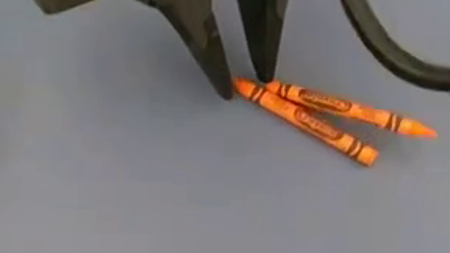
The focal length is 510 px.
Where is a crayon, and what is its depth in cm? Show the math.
Pixel: (255, 94)
Opposite edges: (235, 81), (374, 160)
Size in the image = √((374 − 235)² + (160 − 81)²) = 160 px
Actual size ≈ 8.6 cm
Distance = focal length × actual size / size in the image = 510 × 8.6 / 160 = 27.4 cm
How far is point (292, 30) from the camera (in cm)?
30.3
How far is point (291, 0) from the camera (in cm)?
31.3
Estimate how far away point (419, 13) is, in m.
0.31
